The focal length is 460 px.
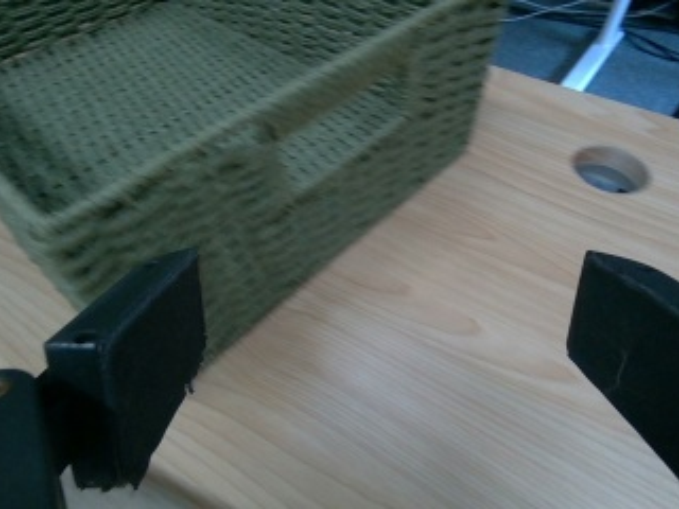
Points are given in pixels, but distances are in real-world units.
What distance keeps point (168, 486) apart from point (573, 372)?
0.627 ft

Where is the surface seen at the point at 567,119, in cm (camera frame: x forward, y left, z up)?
(34.4, -17.1, 10.1)

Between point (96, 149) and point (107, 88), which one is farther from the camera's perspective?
point (107, 88)

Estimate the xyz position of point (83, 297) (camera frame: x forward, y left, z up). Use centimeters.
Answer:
(15.5, 8.6, -1.5)

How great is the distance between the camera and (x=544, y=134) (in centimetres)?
33.3

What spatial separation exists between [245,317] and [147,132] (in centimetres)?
19.9

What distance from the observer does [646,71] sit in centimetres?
150.5

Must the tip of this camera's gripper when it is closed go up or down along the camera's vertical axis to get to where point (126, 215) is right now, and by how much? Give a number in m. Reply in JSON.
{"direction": "up", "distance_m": 0.019}

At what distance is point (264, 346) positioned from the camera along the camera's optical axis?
0.23m

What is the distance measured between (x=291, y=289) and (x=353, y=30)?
212 millimetres

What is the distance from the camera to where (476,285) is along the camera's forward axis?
0.828 ft

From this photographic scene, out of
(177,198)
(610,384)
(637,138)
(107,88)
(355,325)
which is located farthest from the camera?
(107,88)

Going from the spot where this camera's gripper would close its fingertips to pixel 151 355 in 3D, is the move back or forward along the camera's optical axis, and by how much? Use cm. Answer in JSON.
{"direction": "back", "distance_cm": 4.1}

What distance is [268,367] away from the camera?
0.23 m

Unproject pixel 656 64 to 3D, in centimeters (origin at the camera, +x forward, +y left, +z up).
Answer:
(152.6, -106.1, 63.5)

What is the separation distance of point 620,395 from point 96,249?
0.15 meters

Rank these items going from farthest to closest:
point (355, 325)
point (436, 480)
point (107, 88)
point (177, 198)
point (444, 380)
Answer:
point (107, 88) → point (355, 325) → point (444, 380) → point (436, 480) → point (177, 198)

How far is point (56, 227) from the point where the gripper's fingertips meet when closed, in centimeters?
9.7

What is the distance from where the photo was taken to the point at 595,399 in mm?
211

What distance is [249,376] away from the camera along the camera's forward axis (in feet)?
0.74

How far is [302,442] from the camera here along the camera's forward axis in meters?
0.20

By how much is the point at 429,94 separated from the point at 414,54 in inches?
1.34

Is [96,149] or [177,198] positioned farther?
[96,149]

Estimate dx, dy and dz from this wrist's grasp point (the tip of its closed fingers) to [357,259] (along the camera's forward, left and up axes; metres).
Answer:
(0.154, -0.001, 0.003)

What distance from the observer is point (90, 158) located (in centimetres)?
33.3

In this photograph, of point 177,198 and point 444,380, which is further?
point 444,380

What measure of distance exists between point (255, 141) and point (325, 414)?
125 mm
